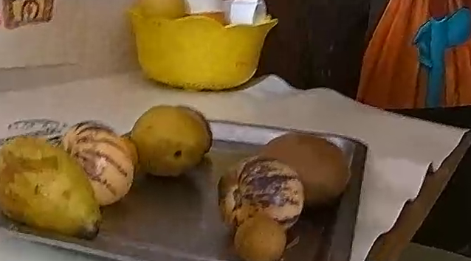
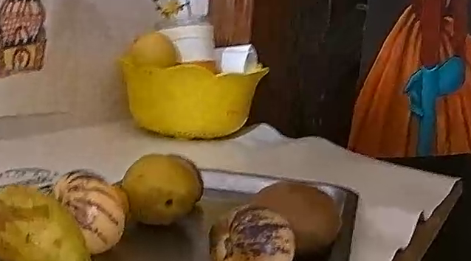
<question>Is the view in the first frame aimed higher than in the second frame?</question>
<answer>no</answer>
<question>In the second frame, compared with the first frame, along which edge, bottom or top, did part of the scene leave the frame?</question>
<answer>bottom</answer>
